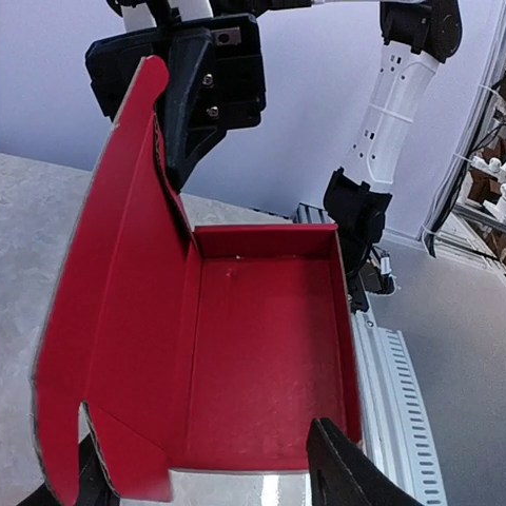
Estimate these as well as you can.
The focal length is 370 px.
end effector tip to the box seen at (201,343) distance (centimetres): 8
